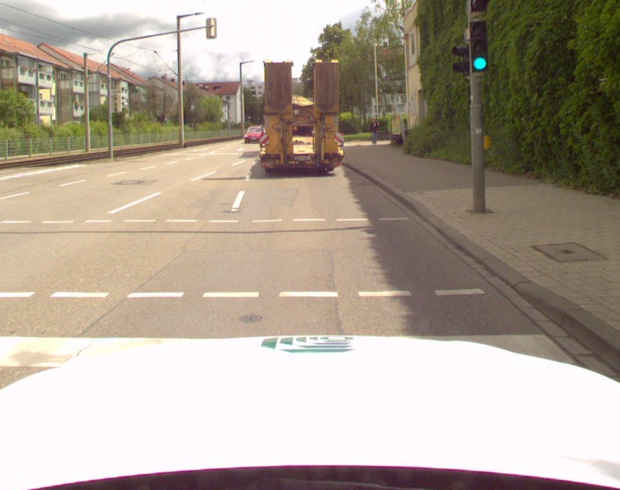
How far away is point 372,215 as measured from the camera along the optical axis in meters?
9.99

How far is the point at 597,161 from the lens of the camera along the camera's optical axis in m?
10.5

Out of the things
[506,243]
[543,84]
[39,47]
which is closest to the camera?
[506,243]

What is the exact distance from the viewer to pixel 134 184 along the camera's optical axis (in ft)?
52.1

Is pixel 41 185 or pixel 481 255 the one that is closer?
pixel 481 255

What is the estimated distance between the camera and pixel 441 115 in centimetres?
2270

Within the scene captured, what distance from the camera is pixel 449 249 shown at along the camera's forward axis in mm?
7216

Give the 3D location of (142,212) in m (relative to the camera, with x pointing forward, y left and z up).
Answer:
(10.63, 3.11, 0.62)

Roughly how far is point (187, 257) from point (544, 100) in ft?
28.7

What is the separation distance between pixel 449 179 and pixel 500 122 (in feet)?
11.8

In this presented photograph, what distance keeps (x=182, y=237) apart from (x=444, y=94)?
17.2 meters

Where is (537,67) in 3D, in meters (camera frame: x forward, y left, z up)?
(12.11, -5.05, 3.84)

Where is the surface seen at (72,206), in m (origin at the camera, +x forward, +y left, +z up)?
(11.62, 4.84, 0.79)

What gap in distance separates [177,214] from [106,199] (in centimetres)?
321

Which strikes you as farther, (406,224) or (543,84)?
(543,84)

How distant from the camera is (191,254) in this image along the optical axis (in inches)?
279

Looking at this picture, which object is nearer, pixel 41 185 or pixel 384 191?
pixel 384 191

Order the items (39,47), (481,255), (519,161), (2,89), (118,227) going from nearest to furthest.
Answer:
1. (481,255)
2. (118,227)
3. (519,161)
4. (2,89)
5. (39,47)

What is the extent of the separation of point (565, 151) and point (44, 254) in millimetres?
9861

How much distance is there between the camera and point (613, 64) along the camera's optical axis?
30.6 ft

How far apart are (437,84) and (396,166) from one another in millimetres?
7475

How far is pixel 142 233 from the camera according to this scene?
8519 mm

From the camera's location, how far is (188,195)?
515 inches
